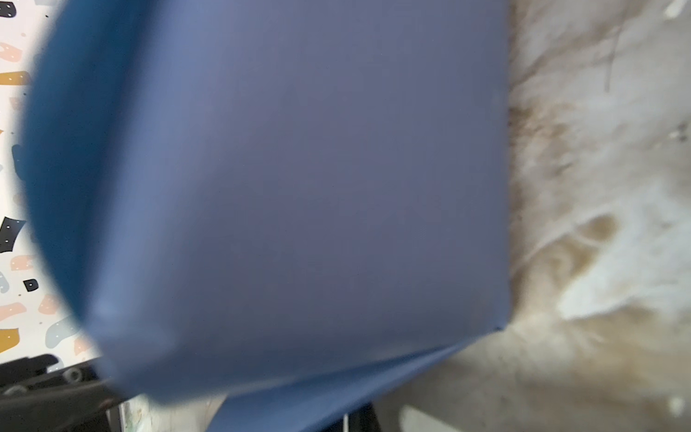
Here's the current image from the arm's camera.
Tell me the distance from the camera to point x=667, y=417.
Answer: ~5.2 cm
Tell me the distance from the camera to point x=11, y=34.
Answer: ~47.3 cm
Tell me the distance from the camera to point x=579, y=138.
Answer: ~7.0 cm
